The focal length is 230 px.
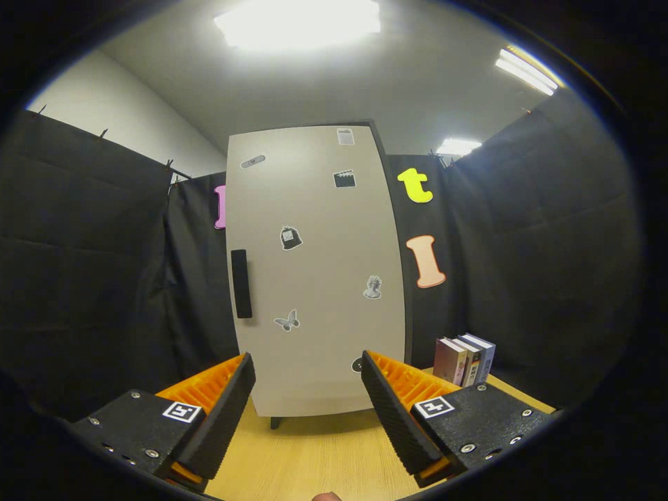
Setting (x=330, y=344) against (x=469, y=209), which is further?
(x=469, y=209)

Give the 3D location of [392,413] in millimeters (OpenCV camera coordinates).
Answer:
(31, 87, 78)

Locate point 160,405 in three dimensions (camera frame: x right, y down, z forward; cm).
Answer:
(-7.0, 7.4, 5.0)

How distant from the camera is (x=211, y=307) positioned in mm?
951

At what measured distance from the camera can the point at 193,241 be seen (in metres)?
1.048

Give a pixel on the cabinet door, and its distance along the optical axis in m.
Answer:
[314,271], 0.424 m

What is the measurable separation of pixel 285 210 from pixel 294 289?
0.578 ft

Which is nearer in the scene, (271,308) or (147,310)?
(271,308)

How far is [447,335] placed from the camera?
1026 mm

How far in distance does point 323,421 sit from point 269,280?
20.60 inches

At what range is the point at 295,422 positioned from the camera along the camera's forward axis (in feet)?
1.571

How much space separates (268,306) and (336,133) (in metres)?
0.473

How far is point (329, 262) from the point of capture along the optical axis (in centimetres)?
43.1

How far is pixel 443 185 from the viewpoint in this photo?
130.5 centimetres

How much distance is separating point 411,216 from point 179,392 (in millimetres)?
1347

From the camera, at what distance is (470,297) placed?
3.402 ft

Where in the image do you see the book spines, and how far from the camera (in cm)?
(462, 360), 48.5 cm

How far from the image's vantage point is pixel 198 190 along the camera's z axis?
1.168 m

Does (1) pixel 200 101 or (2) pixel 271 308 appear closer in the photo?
(2) pixel 271 308
